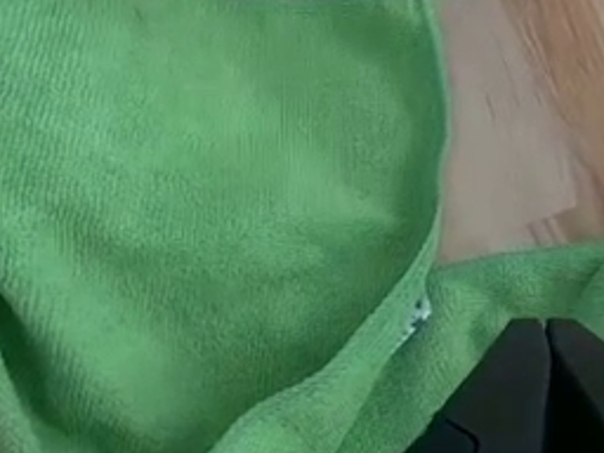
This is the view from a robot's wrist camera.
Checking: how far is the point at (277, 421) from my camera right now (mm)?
235 millimeters

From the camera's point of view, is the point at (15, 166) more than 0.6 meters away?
no

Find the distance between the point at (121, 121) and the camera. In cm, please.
27.0 centimeters

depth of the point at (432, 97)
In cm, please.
28.8 centimeters

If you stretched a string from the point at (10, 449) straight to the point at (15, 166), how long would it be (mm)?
83 millimeters

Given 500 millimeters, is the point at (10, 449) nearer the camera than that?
yes

